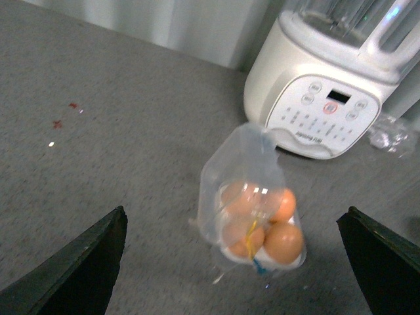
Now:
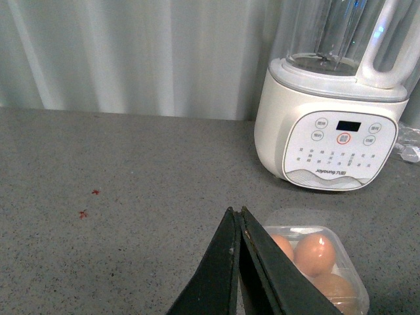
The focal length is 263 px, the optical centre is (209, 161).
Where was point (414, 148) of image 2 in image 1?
[383, 135]
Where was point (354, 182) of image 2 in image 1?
[325, 152]
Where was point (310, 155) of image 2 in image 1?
[294, 117]
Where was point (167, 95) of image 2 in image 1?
[163, 21]
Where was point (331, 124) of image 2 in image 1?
[324, 91]
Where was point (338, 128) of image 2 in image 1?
[328, 96]
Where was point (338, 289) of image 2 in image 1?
[292, 235]
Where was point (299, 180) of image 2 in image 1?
[277, 139]
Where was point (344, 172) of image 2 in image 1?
[320, 141]
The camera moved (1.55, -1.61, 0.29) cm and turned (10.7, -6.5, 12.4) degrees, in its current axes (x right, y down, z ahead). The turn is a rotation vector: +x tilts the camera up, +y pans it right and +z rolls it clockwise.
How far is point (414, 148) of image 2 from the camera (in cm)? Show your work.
Match in image 1: (383, 135)
Lens distortion: small
Corrected for the turn = (383, 135) rotated by (-10.7, 6.5, -12.4) degrees = (421, 141)
Disparity in x = 421 - 414 = 7 px, too small to triangulate
Estimated depth ≈ 54.0 cm
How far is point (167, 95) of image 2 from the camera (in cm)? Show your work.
Match in image 1: (163, 21)
Lens distortion: small
Corrected for the turn = (163, 21) rotated by (-10.7, 6.5, -12.4) degrees = (174, 89)
Disparity in x = 174 - 167 = 7 px, too small to triangulate
Estimated depth ≈ 61.4 cm
